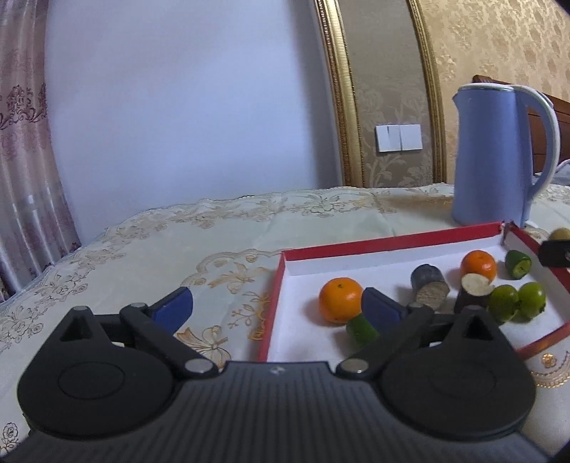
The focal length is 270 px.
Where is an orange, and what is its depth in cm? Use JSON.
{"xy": [339, 296], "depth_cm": 21.9}
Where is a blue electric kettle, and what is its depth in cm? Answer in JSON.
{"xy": [495, 188], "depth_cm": 29.1}
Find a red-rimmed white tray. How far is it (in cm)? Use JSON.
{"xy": [298, 335], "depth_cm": 22.6}
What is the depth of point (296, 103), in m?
0.862
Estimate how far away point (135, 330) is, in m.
0.073
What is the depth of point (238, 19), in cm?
74.8
